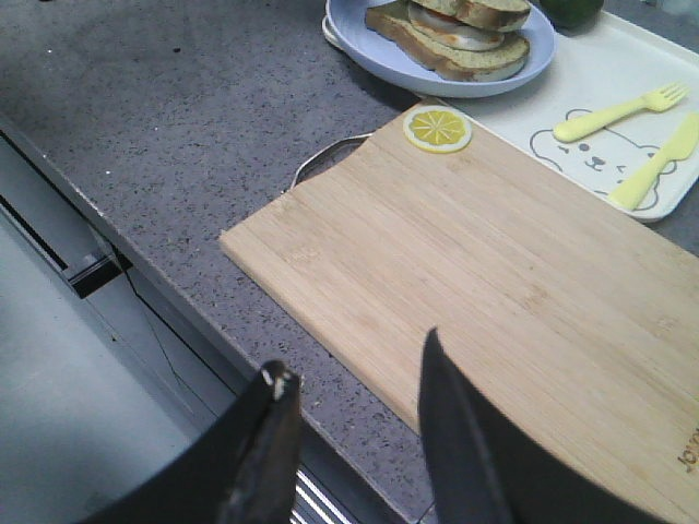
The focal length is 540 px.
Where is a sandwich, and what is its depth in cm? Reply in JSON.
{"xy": [466, 40], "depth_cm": 49.2}
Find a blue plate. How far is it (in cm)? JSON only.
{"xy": [360, 40], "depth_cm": 53.5}
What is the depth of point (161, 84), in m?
0.50
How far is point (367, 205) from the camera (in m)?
0.40
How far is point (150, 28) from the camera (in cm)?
55.1
